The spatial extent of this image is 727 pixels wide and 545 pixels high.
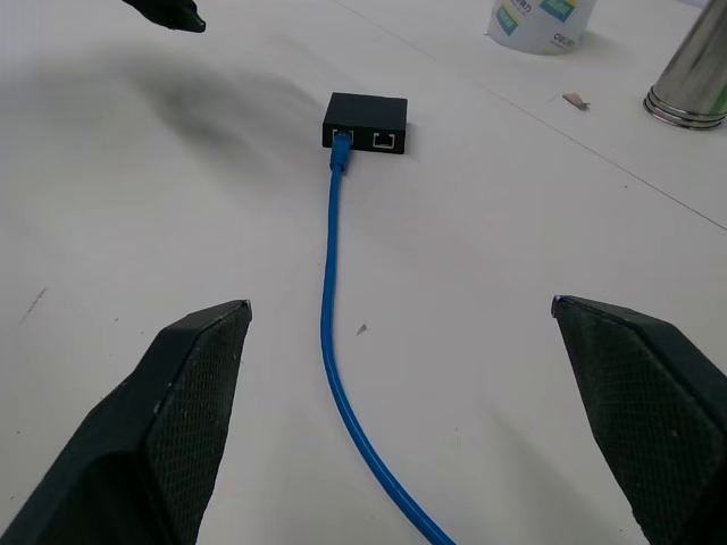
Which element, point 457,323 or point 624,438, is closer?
point 624,438

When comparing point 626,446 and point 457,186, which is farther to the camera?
point 457,186

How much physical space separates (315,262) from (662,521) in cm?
17.5

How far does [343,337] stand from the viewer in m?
0.19

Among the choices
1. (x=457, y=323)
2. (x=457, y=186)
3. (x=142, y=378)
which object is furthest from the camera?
(x=457, y=186)

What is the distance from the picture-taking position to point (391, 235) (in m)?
0.24

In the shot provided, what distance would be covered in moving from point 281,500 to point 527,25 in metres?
0.45

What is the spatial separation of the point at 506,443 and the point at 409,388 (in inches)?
1.59

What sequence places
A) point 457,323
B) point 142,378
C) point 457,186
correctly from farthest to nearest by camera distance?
point 457,186 > point 457,323 > point 142,378

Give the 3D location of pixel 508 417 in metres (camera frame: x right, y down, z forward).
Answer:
(0.058, 0.056, 0.171)

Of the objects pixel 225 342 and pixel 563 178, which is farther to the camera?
pixel 563 178

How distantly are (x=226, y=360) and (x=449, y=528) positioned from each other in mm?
103

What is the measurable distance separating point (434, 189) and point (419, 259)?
0.06 m

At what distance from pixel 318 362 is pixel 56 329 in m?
0.11

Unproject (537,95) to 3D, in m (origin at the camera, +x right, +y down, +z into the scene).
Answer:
(0.149, -0.146, 0.368)

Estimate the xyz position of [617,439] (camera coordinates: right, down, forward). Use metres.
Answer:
(0.046, 0.030, 0.079)

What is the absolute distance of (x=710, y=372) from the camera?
66mm

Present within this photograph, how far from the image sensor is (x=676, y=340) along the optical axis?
0.237 feet

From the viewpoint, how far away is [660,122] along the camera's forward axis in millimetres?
351

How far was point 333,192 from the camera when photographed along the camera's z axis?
0.849ft

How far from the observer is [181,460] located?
0.214ft

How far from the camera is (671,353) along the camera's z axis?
0.07 meters

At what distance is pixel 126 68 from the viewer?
1.137ft
